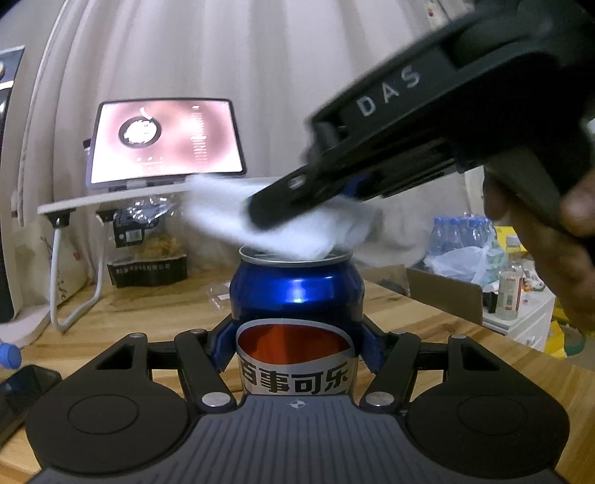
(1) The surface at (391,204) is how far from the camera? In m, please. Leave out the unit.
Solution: 0.839
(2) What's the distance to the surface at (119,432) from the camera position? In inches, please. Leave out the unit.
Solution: 1.6
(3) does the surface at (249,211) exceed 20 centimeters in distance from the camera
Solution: no
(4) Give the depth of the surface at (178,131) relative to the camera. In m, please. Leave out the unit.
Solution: 0.379
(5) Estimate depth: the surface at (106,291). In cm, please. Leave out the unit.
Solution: 58.5
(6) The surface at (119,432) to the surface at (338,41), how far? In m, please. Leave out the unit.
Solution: 1.012
